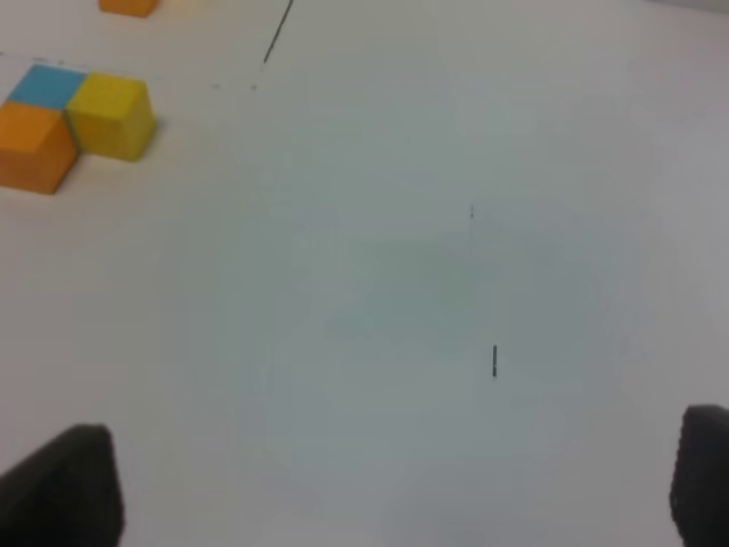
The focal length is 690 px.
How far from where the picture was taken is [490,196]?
0.511m

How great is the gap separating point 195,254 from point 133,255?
39 mm

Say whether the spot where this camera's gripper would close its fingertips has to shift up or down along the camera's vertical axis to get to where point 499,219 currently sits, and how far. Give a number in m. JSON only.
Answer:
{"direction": "up", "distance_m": 0.069}

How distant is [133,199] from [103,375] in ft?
0.453

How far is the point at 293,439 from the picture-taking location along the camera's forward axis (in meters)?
0.385

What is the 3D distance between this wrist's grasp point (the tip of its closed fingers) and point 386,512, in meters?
0.261

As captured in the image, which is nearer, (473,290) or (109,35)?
(473,290)

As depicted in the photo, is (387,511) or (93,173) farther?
(93,173)

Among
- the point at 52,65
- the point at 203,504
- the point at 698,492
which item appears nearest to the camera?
the point at 698,492

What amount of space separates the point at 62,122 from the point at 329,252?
201mm

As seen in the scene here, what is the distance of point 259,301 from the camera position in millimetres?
439

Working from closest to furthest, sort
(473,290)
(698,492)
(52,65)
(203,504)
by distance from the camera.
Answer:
(698,492)
(203,504)
(473,290)
(52,65)

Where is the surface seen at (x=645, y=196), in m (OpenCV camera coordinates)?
(0.208, -0.058, 0.522)

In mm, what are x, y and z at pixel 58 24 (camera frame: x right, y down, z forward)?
(-262, -212, 595)

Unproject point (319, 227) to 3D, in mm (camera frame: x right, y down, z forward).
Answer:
(-33, -33, 481)

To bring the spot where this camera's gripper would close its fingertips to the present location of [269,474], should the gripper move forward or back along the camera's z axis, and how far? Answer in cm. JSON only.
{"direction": "forward", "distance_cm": 25.1}

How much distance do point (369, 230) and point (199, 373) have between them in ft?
0.502

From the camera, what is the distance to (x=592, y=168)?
537 millimetres

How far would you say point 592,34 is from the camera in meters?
0.649

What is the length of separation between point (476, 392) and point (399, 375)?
47mm

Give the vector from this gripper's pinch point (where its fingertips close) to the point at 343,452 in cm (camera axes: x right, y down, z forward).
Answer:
(-1.5, 6.8, 26.1)

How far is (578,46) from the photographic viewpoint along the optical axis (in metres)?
0.636

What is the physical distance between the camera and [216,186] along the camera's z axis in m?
0.497

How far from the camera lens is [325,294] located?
0.446m

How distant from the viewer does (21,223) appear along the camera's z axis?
0.460 metres

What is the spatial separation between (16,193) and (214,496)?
0.849 ft

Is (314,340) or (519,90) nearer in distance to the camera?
(314,340)
